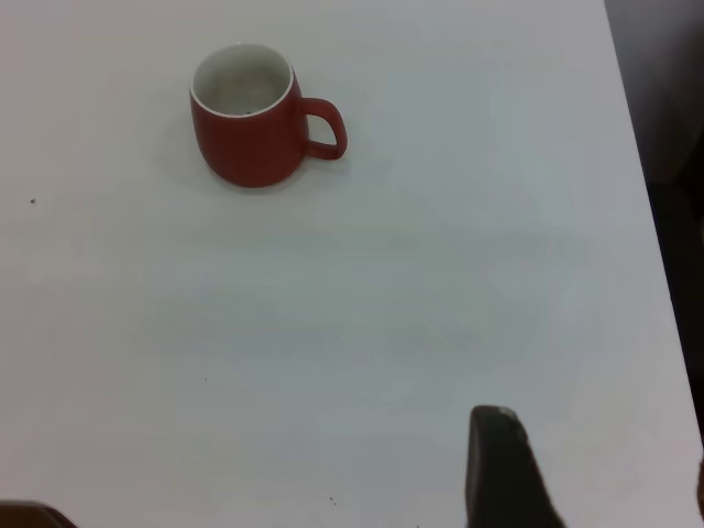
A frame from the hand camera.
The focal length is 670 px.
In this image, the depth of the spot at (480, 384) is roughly 0.49 m.
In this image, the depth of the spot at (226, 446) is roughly 0.47 m.
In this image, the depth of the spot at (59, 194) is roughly 0.57 m.
